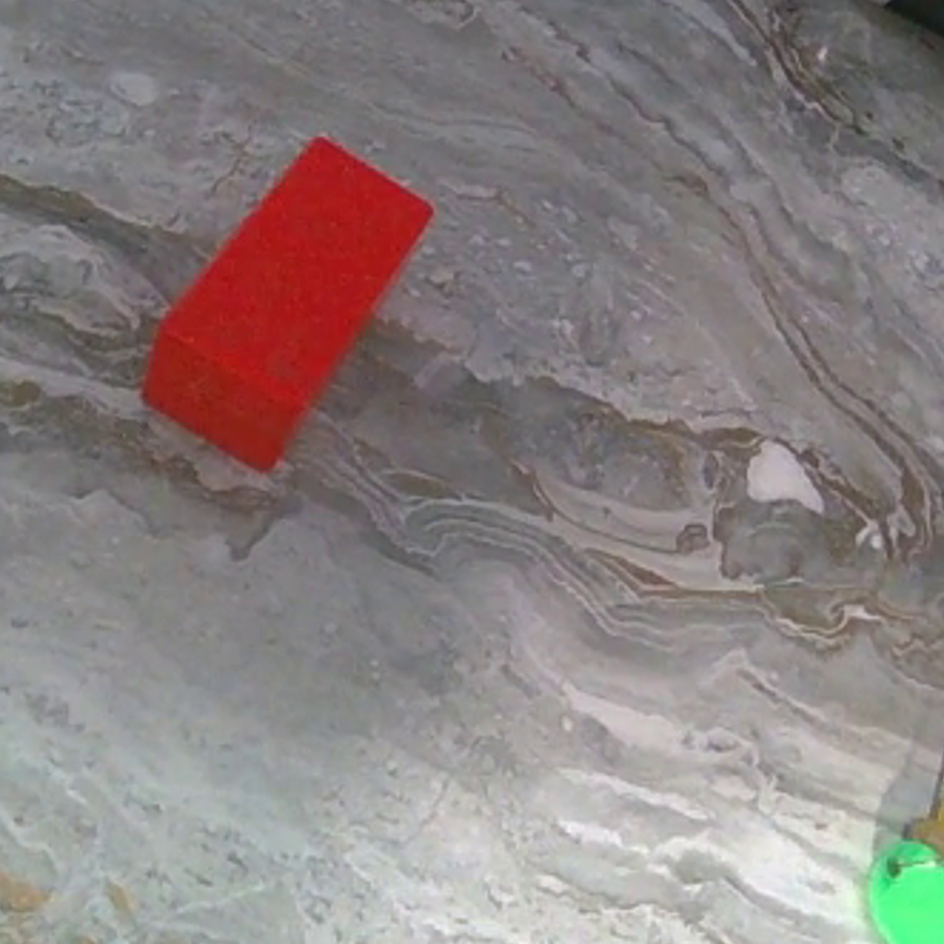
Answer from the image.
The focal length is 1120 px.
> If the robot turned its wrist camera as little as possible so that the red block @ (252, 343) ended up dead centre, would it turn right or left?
Left.
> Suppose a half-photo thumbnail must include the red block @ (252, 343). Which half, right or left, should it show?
Left.
